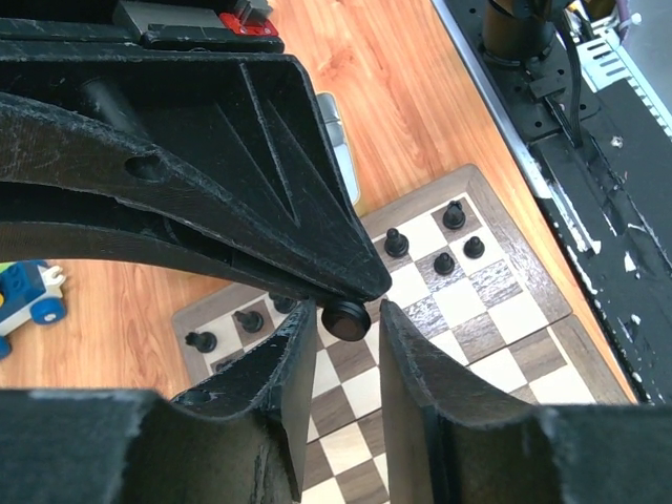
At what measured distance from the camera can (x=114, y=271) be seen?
44.7 cm

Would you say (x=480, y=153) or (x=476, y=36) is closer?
(x=480, y=153)

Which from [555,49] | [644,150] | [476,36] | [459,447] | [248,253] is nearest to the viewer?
[459,447]

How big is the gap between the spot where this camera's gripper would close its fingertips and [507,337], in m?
0.219

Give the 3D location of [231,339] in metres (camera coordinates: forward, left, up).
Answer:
(0.373, 0.085, -0.072)

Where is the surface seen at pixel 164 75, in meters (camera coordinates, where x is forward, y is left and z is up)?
(0.111, 0.041, 0.043)

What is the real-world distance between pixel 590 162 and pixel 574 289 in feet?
0.368

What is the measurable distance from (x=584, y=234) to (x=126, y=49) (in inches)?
14.17

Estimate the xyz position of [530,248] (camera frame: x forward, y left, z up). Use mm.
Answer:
(342, -149, 3)

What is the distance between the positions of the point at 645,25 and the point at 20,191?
498mm

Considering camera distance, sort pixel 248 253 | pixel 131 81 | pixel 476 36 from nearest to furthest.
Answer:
1. pixel 131 81
2. pixel 248 253
3. pixel 476 36

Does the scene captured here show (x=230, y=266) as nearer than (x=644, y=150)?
Yes

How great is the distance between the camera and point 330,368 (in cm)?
34.8

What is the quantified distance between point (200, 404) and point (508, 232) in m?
0.323

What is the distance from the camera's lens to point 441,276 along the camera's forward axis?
35.0cm

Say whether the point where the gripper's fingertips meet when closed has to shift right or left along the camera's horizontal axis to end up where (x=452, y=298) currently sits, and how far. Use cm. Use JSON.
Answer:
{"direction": "right", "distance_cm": 8.5}

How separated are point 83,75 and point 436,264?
28.9 centimetres

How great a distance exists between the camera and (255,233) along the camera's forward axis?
121 mm

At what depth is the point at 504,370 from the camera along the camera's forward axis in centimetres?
32.0

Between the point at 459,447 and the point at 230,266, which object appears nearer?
the point at 459,447

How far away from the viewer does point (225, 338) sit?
37.4cm

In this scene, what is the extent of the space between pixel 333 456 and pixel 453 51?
37.9cm

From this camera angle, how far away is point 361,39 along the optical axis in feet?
1.534

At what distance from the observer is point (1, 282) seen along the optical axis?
41.1cm

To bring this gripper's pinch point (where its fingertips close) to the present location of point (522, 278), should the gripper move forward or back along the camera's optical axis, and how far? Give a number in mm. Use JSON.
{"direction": "forward", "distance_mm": 187}

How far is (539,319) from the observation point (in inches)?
12.78

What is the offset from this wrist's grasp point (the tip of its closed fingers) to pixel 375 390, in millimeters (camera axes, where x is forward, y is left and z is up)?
(187, -25, -84)
